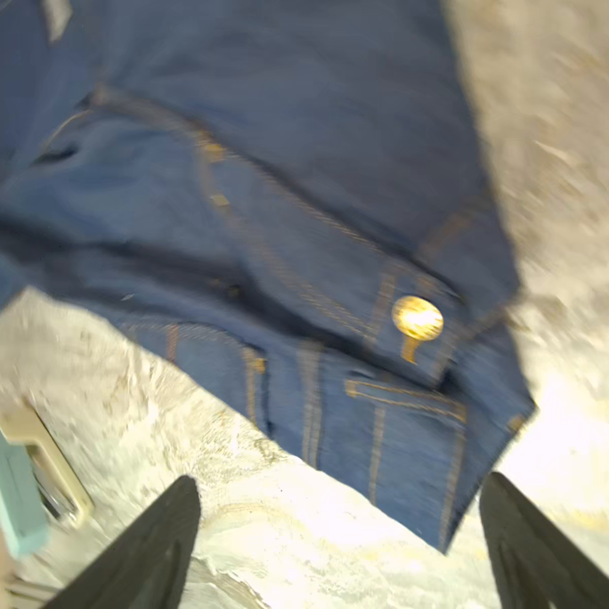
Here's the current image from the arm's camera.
What would you say the width of the brass button at pixel (417,318) is in m? Return JSON. -> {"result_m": 0.027}
Let me check the distance from the denim at pixel (227,157) to the brass button at pixel (417,318). Use m. Return JSON. -> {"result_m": 0.151}
